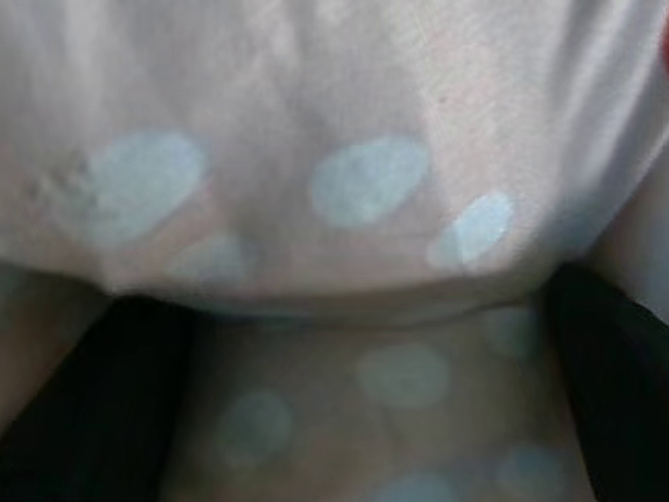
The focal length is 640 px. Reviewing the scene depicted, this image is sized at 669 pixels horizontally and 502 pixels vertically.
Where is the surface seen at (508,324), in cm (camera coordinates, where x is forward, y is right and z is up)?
(9.1, 2.5, -1.0)

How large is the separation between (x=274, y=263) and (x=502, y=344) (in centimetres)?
3.5

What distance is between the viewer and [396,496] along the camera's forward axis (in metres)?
0.10

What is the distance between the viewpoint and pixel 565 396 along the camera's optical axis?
0.299ft

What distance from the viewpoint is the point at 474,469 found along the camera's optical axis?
101mm

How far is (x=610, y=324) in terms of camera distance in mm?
83

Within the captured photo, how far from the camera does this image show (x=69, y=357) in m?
0.09

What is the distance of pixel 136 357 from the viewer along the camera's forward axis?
8.0cm

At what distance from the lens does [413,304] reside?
0.280 feet

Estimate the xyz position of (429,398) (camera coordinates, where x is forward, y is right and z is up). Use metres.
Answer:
(0.092, 0.013, -0.021)

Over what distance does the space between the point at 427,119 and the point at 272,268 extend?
1.14 inches

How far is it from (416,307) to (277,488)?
0.116ft

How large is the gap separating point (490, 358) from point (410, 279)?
1.8cm

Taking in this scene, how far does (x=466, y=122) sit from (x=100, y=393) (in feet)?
0.19

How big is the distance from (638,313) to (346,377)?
39mm

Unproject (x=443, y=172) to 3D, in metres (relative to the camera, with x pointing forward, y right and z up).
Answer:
(0.076, 0.013, 0.009)

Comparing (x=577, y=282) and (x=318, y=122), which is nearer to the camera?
(x=318, y=122)

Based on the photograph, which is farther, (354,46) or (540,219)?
(540,219)

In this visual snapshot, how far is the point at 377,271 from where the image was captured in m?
0.08

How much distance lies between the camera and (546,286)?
0.09 m

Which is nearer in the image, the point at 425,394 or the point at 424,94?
the point at 424,94
